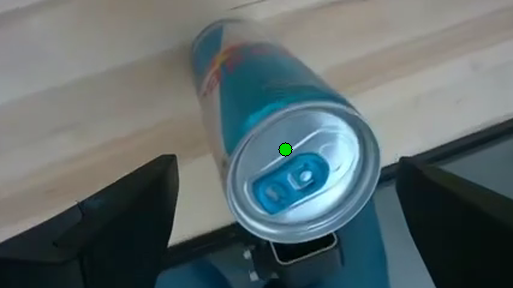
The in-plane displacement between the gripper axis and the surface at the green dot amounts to 0.0 cm left and 0.2 cm up.
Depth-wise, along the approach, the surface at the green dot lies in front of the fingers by 1.0 cm.
